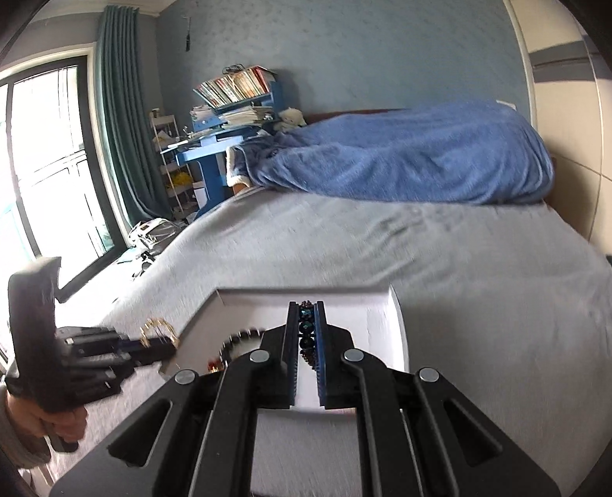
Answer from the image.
Could you estimate how far the beads at pixel (307, 332) is from the camera, in mm?
=> 111 mm.
How far is point (379, 330) from me, looking through this camera, in mm?
=> 302 mm.
For this image, determine the depth of point (410, 74). (in mm)
=> 1177 mm.
